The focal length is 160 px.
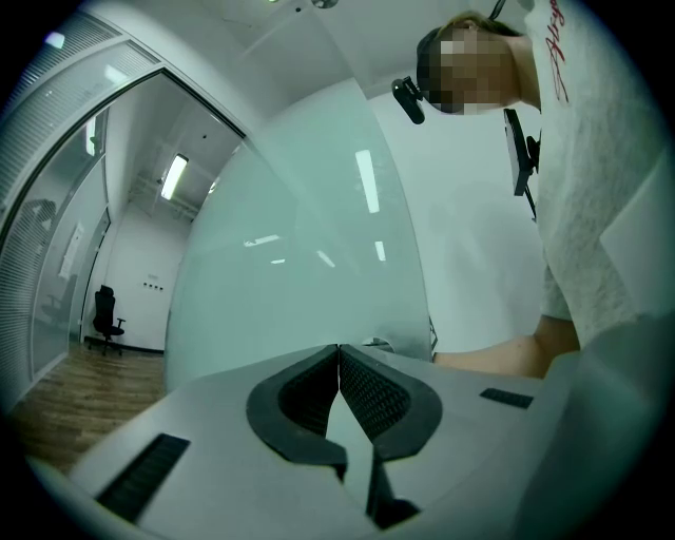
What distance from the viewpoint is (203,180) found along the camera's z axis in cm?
239.7

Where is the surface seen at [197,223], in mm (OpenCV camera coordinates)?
(-699, -227, 634)

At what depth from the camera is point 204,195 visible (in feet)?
8.847

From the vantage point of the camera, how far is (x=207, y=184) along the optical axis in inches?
97.83

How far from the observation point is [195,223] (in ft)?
2.092

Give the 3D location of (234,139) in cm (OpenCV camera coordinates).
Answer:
(-167.7, -211.1, 191.4)

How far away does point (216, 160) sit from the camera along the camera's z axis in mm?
2141

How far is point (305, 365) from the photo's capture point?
0.259 ft

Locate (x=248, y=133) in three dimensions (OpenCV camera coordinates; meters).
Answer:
(-0.684, -1.043, 0.913)

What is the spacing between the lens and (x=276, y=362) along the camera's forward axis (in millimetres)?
79

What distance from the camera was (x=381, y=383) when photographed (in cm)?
6.7

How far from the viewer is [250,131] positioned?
3.017 ft
